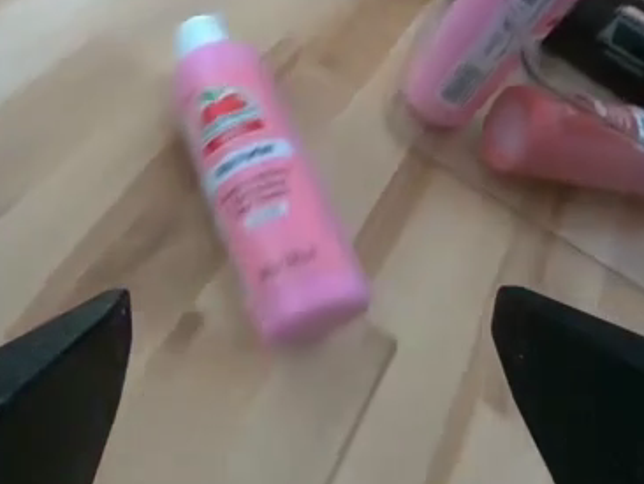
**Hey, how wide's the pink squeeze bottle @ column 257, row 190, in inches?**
1.8 in

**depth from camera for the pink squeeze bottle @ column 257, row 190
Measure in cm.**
Roughly 22.9 cm from the viewpoint.

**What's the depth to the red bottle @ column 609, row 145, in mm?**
307 mm from the camera.

